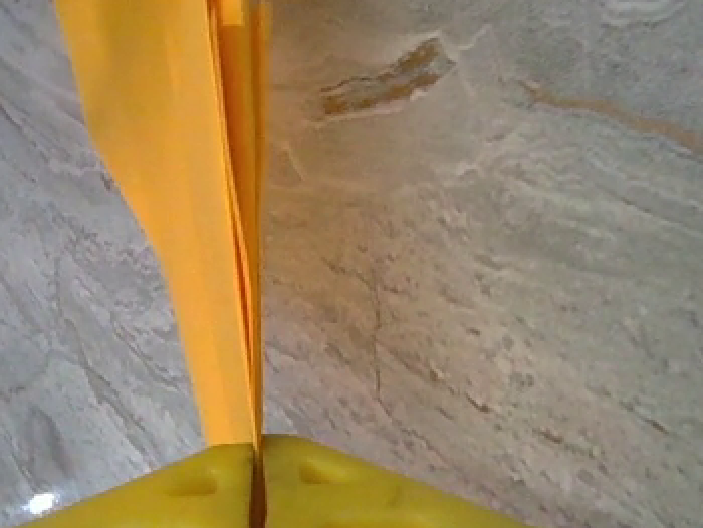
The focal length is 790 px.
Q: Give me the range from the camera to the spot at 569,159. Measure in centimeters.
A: 9.4 centimetres
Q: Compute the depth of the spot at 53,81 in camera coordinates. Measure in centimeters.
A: 17.7 centimetres
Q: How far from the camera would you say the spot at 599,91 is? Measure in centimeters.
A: 8.9 centimetres
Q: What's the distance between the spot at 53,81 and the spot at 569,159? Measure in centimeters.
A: 13.1 centimetres
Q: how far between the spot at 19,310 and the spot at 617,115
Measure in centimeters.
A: 19.3 centimetres
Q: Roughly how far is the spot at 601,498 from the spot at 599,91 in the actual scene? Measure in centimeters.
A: 5.0 centimetres
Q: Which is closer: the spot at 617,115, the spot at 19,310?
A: the spot at 617,115
